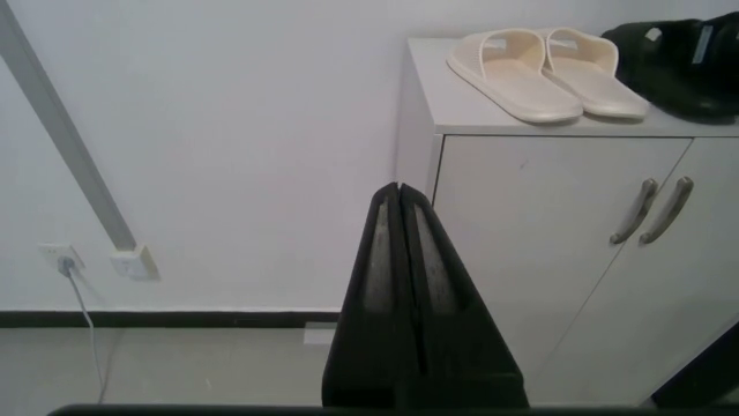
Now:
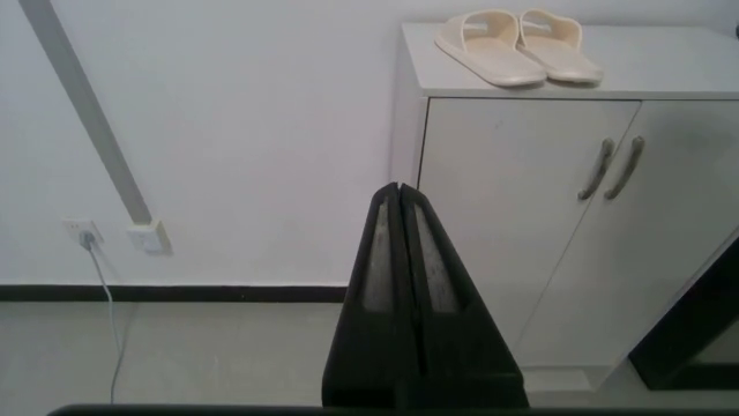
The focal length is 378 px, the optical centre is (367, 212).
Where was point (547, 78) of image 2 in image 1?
[584, 112]
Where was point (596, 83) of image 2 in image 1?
[640, 119]
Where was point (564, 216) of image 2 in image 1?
[592, 260]
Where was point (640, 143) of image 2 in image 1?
[687, 184]
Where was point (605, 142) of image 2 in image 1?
[646, 183]
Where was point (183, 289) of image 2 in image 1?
[171, 315]
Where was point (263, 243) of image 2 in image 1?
[257, 268]
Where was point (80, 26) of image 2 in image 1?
[47, 39]
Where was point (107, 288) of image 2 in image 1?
[88, 314]
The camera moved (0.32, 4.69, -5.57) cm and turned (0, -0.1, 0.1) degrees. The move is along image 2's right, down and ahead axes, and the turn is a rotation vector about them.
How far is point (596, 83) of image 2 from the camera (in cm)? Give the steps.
In image 1: (640, 119)
Lens distortion: small
Without the rotation = (640, 119) rotated by (0, 0.1, -0.1) degrees = (641, 118)
Parallax in x = 641 − 596 = 45 px
Pixels from centre = 641 − 367 = 274 px
Depth = (focal length × move right − pixels from centre × move ahead) / parallax = (378 × 0.32 − 274 × (-5.57)) / 45 = (120.96 − (-1526.18)) / 45 = 1647.14 / 45 = 36.6 cm
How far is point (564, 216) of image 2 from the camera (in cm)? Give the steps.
In image 1: (592, 260)
Lens distortion: small
Without the rotation = (592, 260) rotated by (0, 0.1, -0.1) degrees = (593, 260)
Parallax in y = 260 − 216 = 44 px
Pixels from centre = 260 − 212 = 48 px
Depth = (focal length × move down − pixels from centre × move ahead) / parallax = (378 × 4.69 − 48 × (-5.57)) / 44 = (1772.82 − (-267.36)) / 44 = 2040.18 / 44 = 46.4 cm
